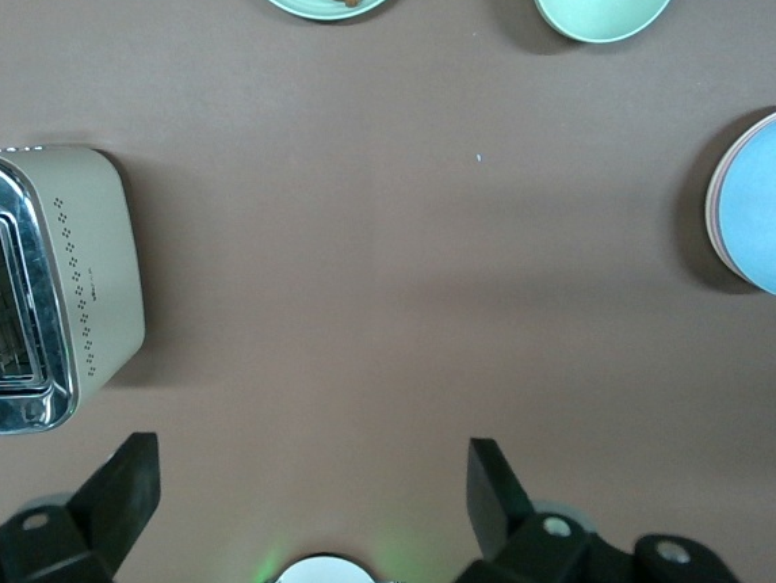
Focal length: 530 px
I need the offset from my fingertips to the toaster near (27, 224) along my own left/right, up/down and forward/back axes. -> left by 0.249 m / up by 0.074 m / forward by 0.265 m
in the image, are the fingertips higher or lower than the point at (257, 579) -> higher
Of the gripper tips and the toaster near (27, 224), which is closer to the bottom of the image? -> the gripper tips
